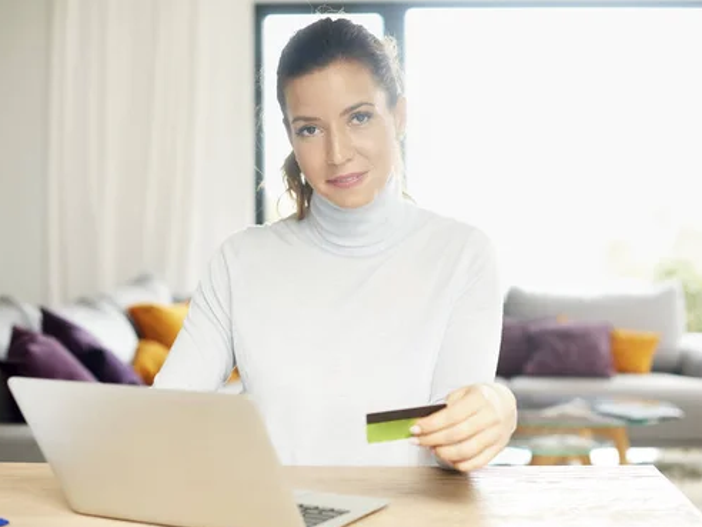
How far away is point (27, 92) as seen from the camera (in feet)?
19.6

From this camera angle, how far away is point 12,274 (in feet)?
19.7

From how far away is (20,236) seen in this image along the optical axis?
6.02 m

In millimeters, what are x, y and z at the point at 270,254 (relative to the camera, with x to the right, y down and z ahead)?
(-135, -14, 1679)

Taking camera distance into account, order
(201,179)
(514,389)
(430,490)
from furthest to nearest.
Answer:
1. (201,179)
2. (514,389)
3. (430,490)

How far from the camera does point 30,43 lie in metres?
5.97

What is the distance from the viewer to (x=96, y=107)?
5897 mm

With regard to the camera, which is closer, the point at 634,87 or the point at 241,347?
the point at 241,347

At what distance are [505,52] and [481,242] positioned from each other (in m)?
4.90

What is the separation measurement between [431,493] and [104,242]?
4928 millimetres

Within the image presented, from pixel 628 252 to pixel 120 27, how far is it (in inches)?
152

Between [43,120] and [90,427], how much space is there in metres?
5.29

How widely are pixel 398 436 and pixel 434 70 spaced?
5.33 metres

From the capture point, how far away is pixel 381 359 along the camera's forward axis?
5.13 ft

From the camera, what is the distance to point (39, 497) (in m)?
1.22

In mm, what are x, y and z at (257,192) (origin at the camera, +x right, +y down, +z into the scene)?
(-558, -426, 6001)

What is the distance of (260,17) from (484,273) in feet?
15.5

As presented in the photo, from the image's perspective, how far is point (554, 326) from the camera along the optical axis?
17.0 ft

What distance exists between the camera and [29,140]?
600 cm

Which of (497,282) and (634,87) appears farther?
(634,87)

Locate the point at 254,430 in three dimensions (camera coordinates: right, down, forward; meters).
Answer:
(-0.09, 0.16, 0.94)

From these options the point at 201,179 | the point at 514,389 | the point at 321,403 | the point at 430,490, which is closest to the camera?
the point at 430,490

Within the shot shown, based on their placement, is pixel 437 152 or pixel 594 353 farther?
pixel 437 152
